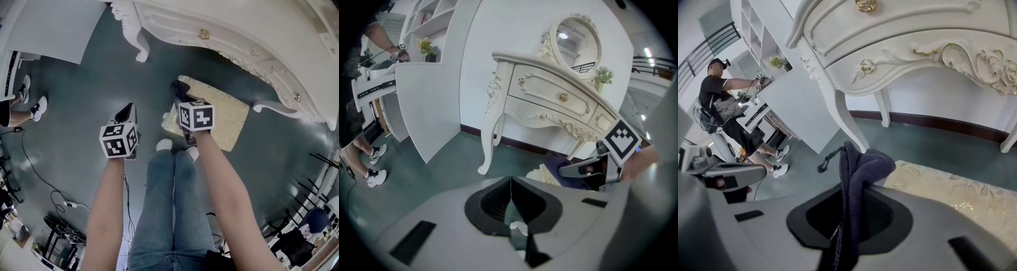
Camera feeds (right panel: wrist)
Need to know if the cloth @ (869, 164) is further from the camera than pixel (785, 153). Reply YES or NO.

NO

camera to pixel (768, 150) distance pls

113.1 cm

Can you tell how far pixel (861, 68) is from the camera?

16.3 cm

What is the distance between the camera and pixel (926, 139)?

55.6 cm

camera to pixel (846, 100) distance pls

99.0 cm

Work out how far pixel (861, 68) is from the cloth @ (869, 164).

17.4 cm

